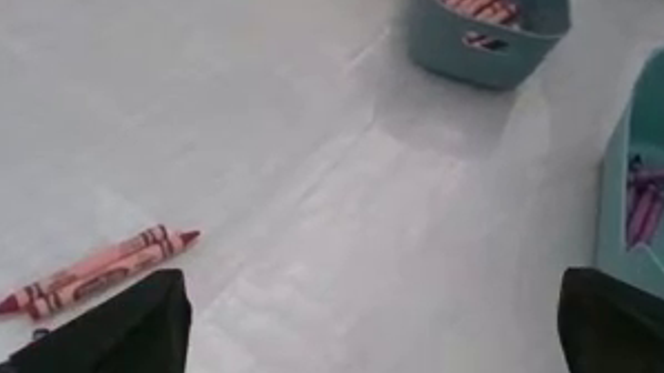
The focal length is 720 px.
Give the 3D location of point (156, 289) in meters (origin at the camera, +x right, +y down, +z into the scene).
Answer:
(-0.024, 0.014, 0.099)

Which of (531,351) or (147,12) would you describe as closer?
(531,351)

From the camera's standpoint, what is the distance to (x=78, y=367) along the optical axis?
74mm

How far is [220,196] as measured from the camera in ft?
1.350

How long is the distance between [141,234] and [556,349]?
9.23 inches

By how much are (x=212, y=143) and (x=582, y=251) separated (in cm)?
23.8

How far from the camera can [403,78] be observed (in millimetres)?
514

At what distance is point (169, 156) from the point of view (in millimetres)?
420

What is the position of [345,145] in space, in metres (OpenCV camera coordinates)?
(0.008, -0.026, 0.461)

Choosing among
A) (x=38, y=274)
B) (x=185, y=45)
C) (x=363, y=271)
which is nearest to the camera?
(x=38, y=274)

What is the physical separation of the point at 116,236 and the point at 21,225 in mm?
49

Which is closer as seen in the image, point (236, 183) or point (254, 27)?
point (236, 183)

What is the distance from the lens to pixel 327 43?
0.520 metres

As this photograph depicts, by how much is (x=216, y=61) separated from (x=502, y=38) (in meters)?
0.193

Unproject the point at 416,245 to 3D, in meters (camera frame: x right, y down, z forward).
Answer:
(0.049, 0.034, 0.424)

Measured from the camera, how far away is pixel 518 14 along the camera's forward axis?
0.576 metres

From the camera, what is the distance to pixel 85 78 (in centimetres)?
44.1

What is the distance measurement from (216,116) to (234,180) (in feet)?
0.170

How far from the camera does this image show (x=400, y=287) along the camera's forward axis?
403 mm

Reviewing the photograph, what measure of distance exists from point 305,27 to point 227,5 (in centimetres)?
5.9

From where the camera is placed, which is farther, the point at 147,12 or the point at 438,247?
the point at 147,12

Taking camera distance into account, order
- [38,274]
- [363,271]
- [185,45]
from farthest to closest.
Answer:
1. [185,45]
2. [363,271]
3. [38,274]

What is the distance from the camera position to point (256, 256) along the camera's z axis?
0.392 m
